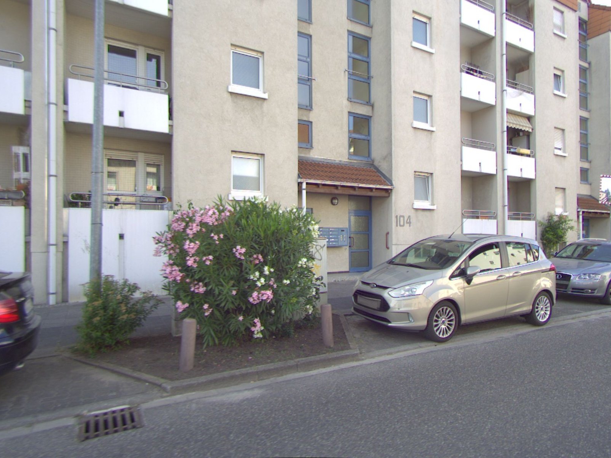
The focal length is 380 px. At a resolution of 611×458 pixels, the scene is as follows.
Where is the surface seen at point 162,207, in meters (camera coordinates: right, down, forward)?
(-3.59, -0.53, 9.48)

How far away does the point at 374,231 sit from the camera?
13435 mm

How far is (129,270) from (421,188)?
9988 mm

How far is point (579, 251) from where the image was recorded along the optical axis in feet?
35.5

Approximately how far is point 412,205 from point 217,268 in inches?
388

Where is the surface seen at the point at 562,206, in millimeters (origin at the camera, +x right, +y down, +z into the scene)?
(12545, -1071, 18313)

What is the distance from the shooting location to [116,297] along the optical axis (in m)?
5.18

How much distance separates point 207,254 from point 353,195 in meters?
9.70

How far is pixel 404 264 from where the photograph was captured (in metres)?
6.48

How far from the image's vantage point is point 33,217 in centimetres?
785

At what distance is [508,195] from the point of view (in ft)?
59.5

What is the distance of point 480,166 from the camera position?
597 inches

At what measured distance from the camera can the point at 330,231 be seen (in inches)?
489

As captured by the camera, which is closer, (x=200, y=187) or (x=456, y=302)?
(x=456, y=302)

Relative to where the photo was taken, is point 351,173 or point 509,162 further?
point 509,162

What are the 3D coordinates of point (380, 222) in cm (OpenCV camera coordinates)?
(263, -21, 1321)

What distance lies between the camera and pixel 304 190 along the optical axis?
11152 millimetres

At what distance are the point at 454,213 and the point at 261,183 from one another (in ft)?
26.2

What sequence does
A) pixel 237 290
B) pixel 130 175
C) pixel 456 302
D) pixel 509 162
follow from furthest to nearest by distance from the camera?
pixel 509 162
pixel 130 175
pixel 456 302
pixel 237 290

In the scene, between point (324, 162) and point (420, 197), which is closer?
point (324, 162)

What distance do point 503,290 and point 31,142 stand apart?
31.4 feet

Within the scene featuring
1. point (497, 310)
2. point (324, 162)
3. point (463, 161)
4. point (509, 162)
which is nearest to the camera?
point (497, 310)

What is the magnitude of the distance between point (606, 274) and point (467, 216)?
6.26 metres
